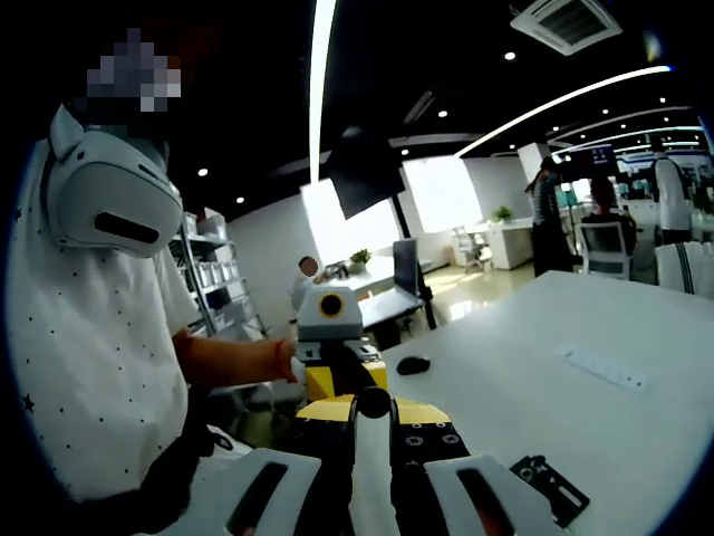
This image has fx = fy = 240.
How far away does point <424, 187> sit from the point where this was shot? Around 461.1 cm.
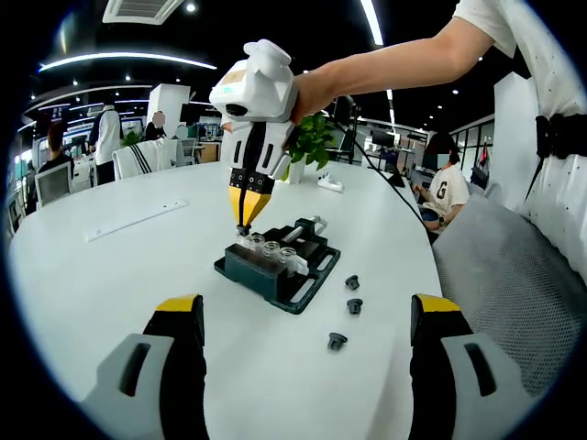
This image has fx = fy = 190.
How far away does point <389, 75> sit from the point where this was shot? Around 18.0 cm.
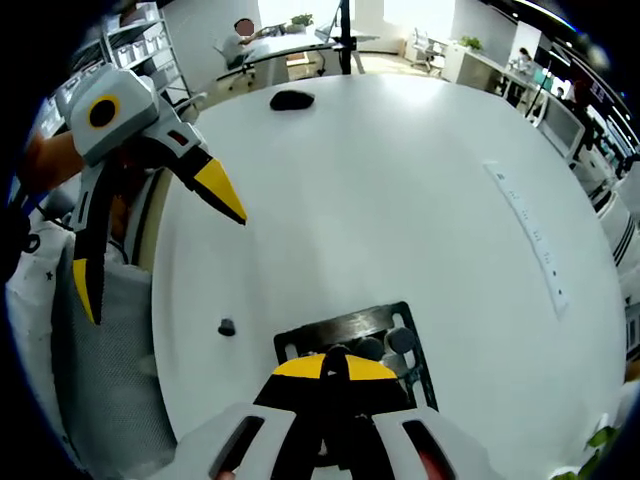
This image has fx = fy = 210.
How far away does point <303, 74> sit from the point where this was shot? Around 208.2 cm.
